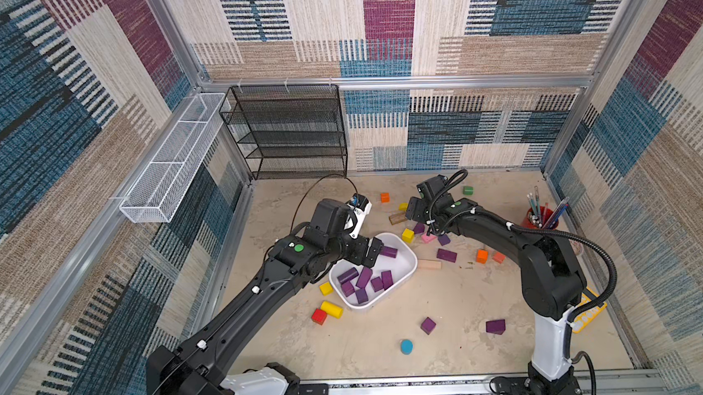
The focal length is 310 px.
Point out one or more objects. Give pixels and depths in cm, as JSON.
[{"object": "purple cube", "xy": [428, 325], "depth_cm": 84.5}, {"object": "small yellow cube block", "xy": [327, 289], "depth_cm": 88.0}, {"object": "red cube block", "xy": [319, 316], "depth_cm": 87.1}, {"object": "blue round disc block", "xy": [406, 345], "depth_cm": 81.5}, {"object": "white wire mesh basket", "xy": [160, 189], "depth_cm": 72.6}, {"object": "yellow cylinder block", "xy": [336, 311], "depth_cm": 87.2}]
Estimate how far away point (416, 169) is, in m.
1.278
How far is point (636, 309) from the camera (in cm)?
84.9
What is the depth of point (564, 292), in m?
0.531
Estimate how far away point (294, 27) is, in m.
0.837
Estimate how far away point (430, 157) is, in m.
1.229
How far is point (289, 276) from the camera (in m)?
0.501
